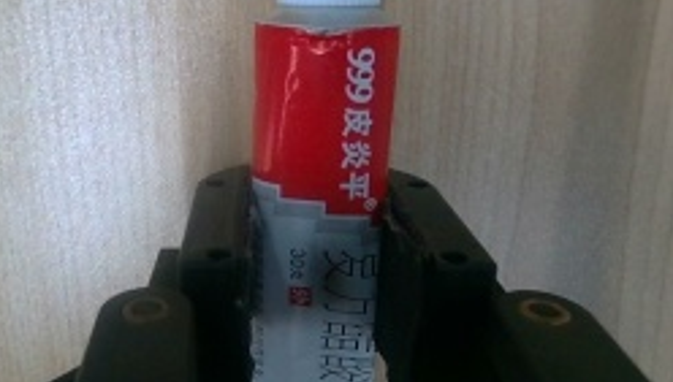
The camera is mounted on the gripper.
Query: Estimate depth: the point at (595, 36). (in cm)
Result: 10.8 cm
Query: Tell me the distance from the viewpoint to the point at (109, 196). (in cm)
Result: 10.4 cm
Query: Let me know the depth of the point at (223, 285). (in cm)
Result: 7.3 cm
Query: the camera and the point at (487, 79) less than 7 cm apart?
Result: No
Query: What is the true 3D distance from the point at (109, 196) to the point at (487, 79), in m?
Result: 0.071 m
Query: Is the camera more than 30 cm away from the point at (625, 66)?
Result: No
